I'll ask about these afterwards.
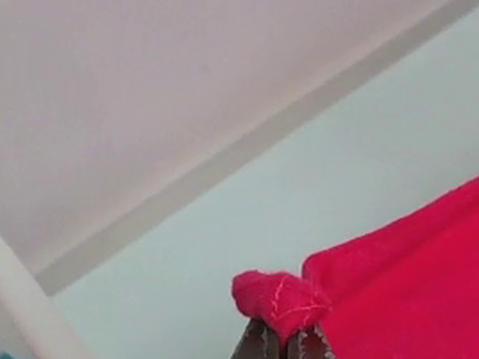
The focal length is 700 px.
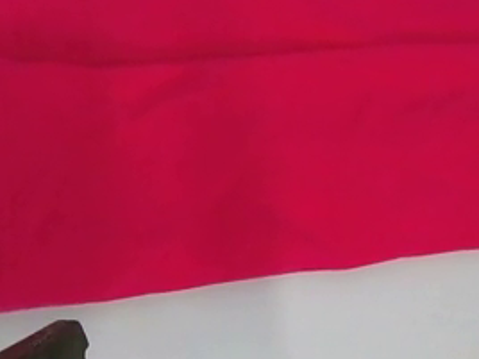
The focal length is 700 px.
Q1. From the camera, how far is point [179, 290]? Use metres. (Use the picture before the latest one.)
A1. Approximately 0.362 meters.

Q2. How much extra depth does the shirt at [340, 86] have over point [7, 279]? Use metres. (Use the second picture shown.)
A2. It's 0.054 meters deeper.

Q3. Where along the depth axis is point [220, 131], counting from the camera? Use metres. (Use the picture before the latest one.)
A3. 0.432 meters from the camera.

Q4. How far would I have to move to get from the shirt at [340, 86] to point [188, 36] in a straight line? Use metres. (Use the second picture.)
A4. Approximately 0.076 meters.

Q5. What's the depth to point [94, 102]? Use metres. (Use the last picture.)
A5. Point [94, 102] sits about 0.318 meters away.

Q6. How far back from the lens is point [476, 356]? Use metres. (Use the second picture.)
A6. About 0.344 meters from the camera.

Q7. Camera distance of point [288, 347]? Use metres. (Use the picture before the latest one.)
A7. I'd estimate 0.121 meters.

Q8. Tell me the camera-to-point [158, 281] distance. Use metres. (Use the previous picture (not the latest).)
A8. Point [158, 281] sits about 0.369 meters away.

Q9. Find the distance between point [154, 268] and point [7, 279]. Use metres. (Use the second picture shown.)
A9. The distance is about 0.061 meters.

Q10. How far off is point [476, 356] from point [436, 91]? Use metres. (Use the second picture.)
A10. Roughly 0.137 meters.

